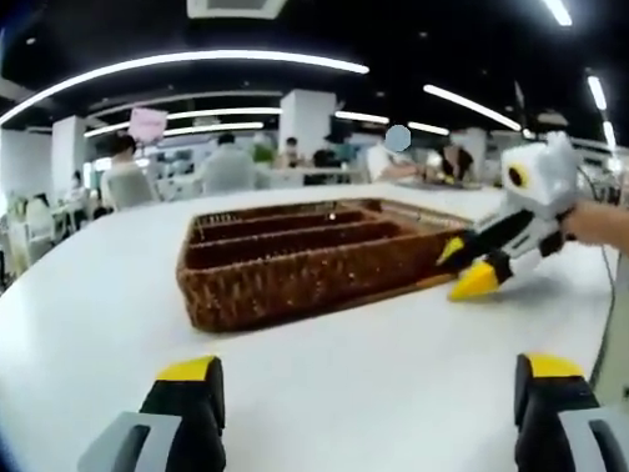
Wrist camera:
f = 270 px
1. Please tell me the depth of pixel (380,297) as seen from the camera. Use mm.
From the lens, pixel (380,297) is about 236 millimetres away.
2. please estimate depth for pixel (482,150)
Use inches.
Along the camera's viewing axis, pixel (482,150) is 155.9 inches out.
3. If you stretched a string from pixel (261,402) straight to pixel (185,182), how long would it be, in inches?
Pixel (185,182) lies at a distance from pixel (261,402) of about 94.9 inches.
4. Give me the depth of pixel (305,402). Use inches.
Pixel (305,402) sits 5.0 inches from the camera.
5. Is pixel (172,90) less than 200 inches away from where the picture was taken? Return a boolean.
True
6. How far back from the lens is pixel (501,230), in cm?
The z-distance from the camera to pixel (501,230) is 23.8 centimetres.
